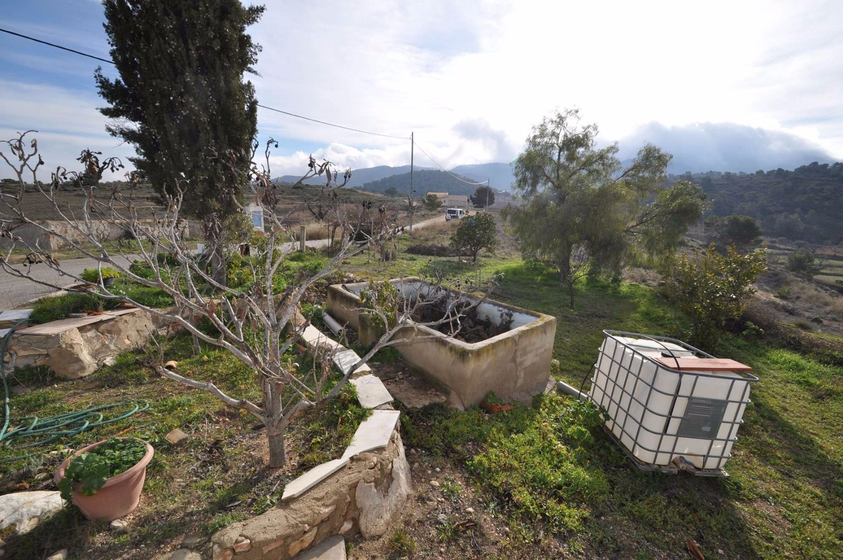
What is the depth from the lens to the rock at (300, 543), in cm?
250.8
